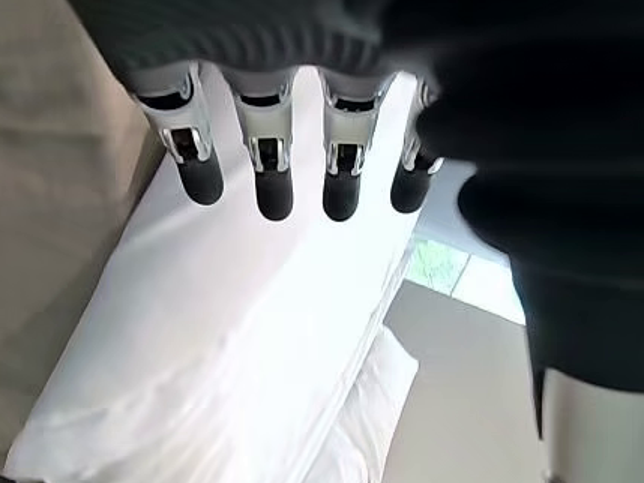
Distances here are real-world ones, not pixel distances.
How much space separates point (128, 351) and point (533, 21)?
26.6 cm

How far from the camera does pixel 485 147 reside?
6.0cm

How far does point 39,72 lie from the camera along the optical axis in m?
0.21

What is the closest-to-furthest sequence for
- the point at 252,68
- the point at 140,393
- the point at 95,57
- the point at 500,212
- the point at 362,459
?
the point at 500,212 → the point at 252,68 → the point at 95,57 → the point at 140,393 → the point at 362,459

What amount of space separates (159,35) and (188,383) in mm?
266

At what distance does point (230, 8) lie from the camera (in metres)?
0.07

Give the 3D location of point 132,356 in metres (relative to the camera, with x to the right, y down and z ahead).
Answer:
(-0.108, 0.066, 0.267)

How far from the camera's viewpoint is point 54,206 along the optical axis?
0.25 metres

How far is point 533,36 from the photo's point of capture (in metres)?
0.05

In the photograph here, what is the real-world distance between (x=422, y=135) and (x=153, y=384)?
0.27 m

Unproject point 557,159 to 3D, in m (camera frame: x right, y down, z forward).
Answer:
(0.026, -0.009, 0.054)

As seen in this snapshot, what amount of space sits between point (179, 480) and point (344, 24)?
397mm

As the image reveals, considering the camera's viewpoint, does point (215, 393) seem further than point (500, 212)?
Yes

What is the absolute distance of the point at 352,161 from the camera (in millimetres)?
157

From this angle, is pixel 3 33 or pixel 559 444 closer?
pixel 559 444

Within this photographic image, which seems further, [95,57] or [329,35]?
[95,57]

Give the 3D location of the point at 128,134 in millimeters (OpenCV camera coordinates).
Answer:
(-87, -47, 226)

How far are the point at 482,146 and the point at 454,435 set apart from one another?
1.55 meters

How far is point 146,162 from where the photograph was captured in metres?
0.25

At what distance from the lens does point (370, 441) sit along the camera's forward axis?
1.34 meters

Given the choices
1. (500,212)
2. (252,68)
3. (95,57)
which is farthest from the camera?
(95,57)

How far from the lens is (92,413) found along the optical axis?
0.28 metres

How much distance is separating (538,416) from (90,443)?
0.979ft
